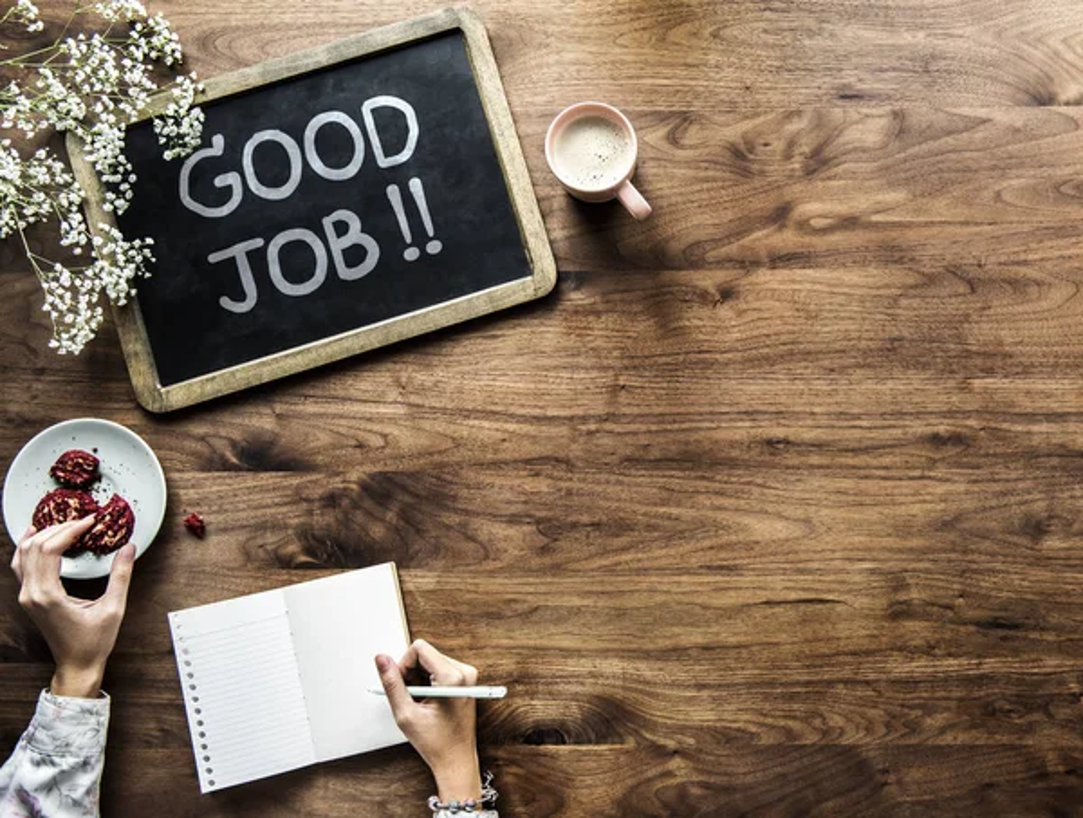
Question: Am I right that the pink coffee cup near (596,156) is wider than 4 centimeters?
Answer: Yes.

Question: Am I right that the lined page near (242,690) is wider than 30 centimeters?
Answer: No.

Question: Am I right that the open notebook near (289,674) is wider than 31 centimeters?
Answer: No.

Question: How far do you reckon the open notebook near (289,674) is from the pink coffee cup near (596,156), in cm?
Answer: Approximately 60.6 centimeters.

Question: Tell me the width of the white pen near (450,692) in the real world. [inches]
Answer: Approximately 0.4 inches.

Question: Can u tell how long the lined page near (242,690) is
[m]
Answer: Approximately 0.183 meters.

